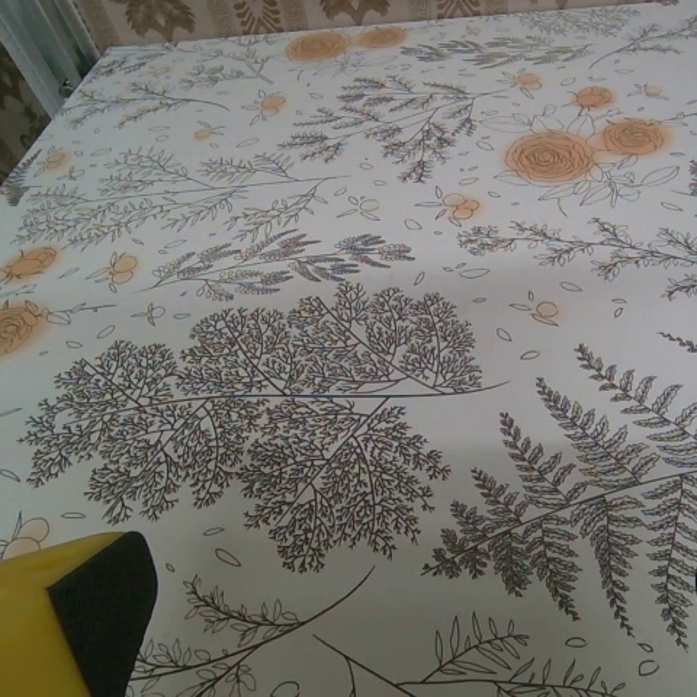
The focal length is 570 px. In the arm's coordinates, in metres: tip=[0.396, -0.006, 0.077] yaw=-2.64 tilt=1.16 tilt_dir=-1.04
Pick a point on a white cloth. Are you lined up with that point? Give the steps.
White cloth: pixel (381, 363)
Where the gripper would land if lowered straight down: (444, 645)
Gap right in the picture ≈ -0.019 m
Gap up in the picture ≈ 0.089 m
Picture right, in the arm's axes = (cos(yaw), sin(yaw)) = (cos(-2.64), sin(-2.64)) = (-0.877, -0.481)
Picture up, in the arm's axes = (-sin(yaw), cos(yaw)) = (0.481, -0.877)
Move = gap right · picture right + gap up · picture up = -0.019 · (-0.877, -0.481) + 0.089 · (0.481, -0.877) = (0.059, -0.069) m
New position = tip + move = (0.396, -0.006) + (0.059, -0.069) = (0.455, -0.075) m
Length of the move = √(0.059² + (-0.069)²) = 0.091 m
Lined up (within 0.02 m)? 0.091 ≥ 0.02, so no
